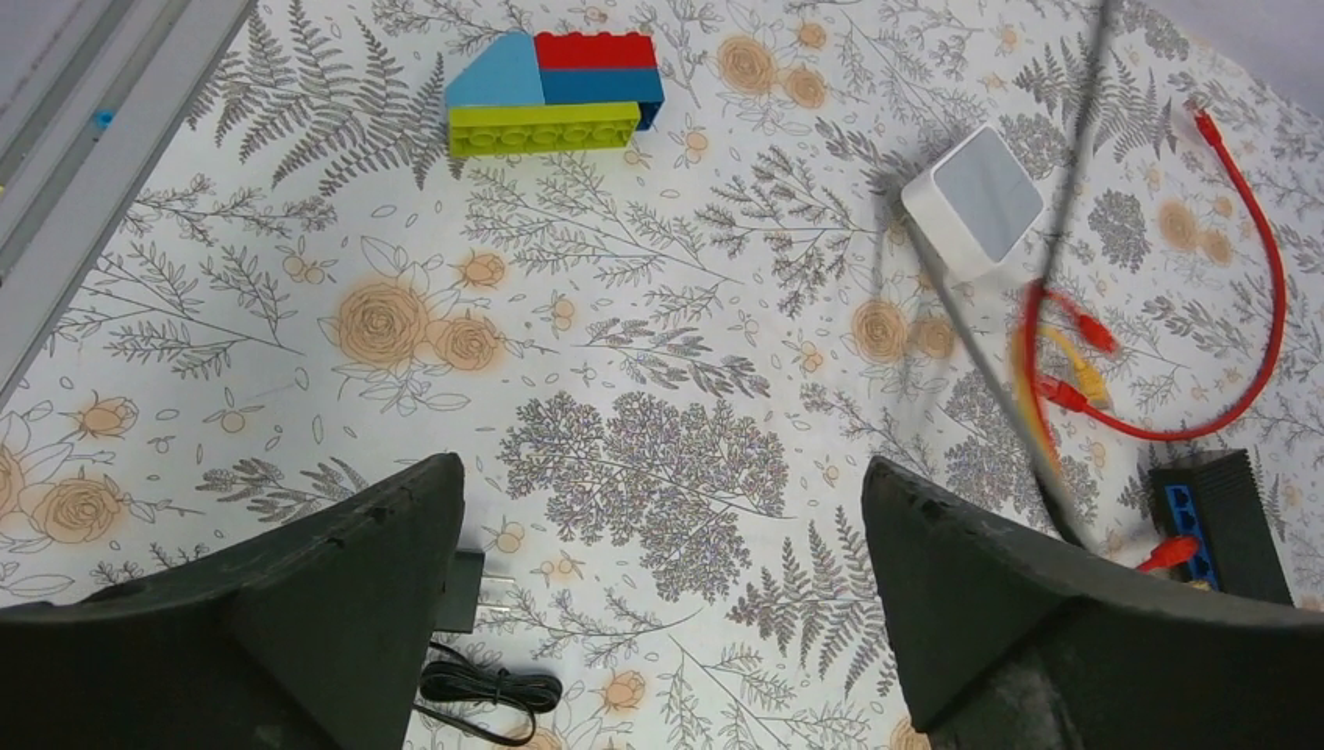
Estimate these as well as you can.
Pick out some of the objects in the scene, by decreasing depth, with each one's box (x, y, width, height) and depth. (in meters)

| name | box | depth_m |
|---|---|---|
| white square box | [902, 123, 143, 160] | 0.405 |
| toy building block | [540, 69, 124, 61] | 0.352 |
| toy building block | [534, 33, 123, 37] | 0.344 |
| toy building block | [445, 33, 101, 76] | 0.330 |
| toy building block | [450, 103, 190, 55] | 0.329 |
| black coiled cable | [414, 641, 150, 106] | 0.294 |
| black power adapter | [414, 550, 150, 197] | 0.293 |

